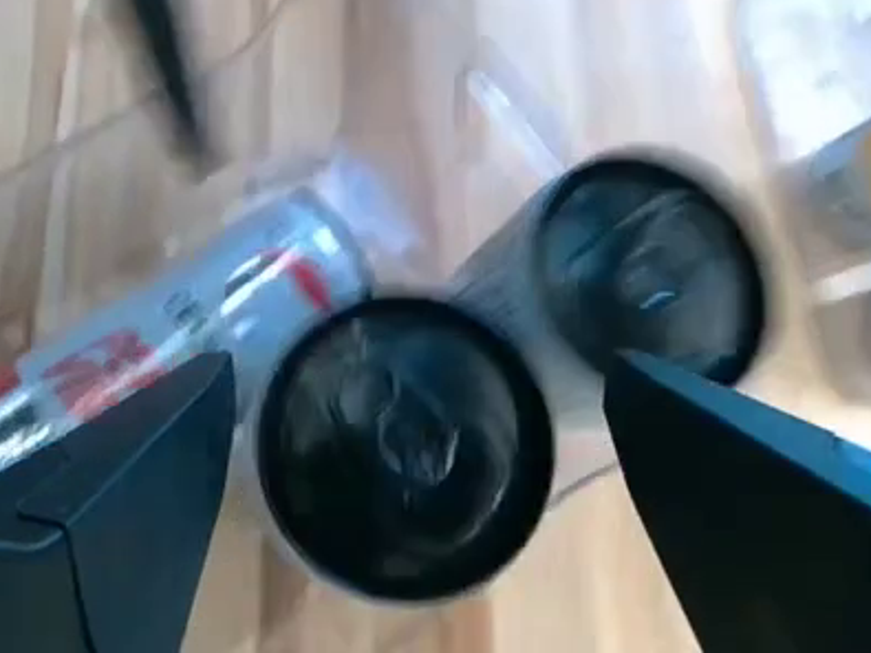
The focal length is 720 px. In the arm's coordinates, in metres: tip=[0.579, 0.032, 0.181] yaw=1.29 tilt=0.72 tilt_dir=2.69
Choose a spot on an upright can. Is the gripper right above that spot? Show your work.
Upright can: at (402, 437)
Going straight down, the gripper lands at: (400, 399)
Gap right in the picture ≈ 0.000 m
Gap up in the picture ≈ -0.007 m
Picture right, in the arm's axes = (cos(yaw), sin(yaw)) = (cos(1.29), sin(1.29)) = (0.277, 0.961)
Picture up, in the arm's axes = (-sin(yaw), cos(yaw)) = (-0.961, 0.277)
Move = gap right × picture right + gap up × picture up = 0.000 × (0.277, 0.961) + (-0.007) × (-0.961, 0.277) = (0.007, -0.002) m
New position = tip + move = (0.579, 0.032) + (0.007, -0.002) = (0.586, 0.030) m
Length of the move = √(0.007² + (-0.002)²) = 0.007 m
Lined up (within 0.02 m)? 0.007 < 0.02, so yes
